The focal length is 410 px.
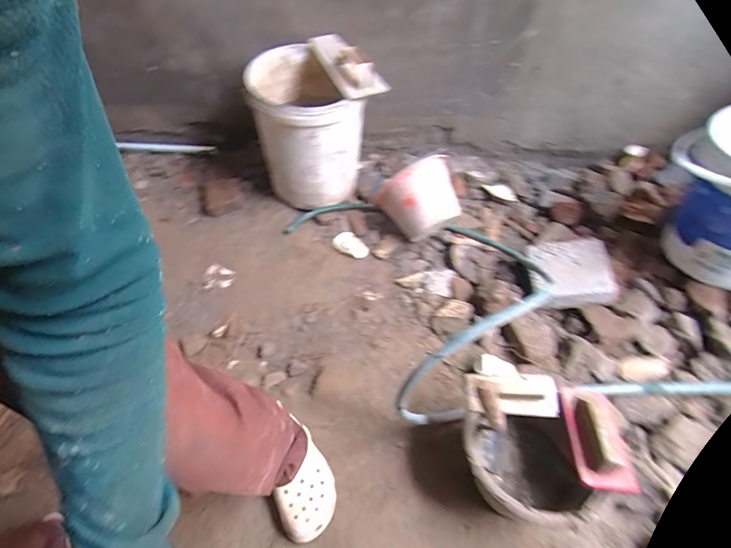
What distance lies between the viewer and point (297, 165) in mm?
1112

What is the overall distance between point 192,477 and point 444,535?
0.535 metres

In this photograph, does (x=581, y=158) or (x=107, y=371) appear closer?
(x=107, y=371)

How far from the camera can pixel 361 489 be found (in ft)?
2.608

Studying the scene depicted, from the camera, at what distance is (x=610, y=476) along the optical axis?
0.630m

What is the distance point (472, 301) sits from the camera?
1.038 m

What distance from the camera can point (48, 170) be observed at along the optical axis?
20.7 cm

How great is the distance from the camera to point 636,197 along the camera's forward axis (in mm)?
1159

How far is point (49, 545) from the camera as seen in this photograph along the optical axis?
0.650m

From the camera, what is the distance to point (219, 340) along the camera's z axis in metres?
1.025

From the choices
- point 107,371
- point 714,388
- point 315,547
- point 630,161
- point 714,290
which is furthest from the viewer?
point 630,161

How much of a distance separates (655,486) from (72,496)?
890 millimetres

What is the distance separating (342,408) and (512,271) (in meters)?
0.549

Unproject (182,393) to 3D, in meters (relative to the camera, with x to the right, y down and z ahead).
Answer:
(-0.189, 0.123, 0.423)

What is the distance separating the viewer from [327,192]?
1224mm

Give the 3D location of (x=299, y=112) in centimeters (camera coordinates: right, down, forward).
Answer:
(-15.6, -38.1, 96.8)

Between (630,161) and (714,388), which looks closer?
(714,388)

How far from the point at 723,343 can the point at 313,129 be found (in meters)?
1.043

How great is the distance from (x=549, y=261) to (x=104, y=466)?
1.005 metres

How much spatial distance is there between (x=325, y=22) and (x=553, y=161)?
32.61 inches

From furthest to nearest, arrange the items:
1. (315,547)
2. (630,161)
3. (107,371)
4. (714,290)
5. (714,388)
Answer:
(630,161) > (714,290) > (714,388) > (315,547) > (107,371)

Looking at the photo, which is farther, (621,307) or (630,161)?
(630,161)

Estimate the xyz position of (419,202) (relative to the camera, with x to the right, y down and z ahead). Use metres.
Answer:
(0.170, -0.225, 1.290)
